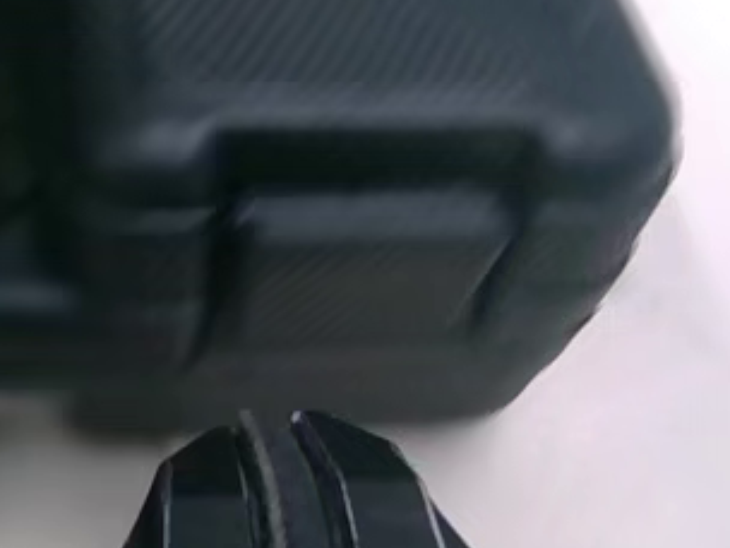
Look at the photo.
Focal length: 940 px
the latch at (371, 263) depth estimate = 4.1 inches
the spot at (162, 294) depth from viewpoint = 3.9 inches
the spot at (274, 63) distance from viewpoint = 3.7 inches
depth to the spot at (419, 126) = 3.9 inches
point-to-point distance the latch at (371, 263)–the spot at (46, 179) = 1.4 inches
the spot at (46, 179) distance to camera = 3.9 inches
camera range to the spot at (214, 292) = 4.0 inches
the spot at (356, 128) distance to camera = 3.8 inches
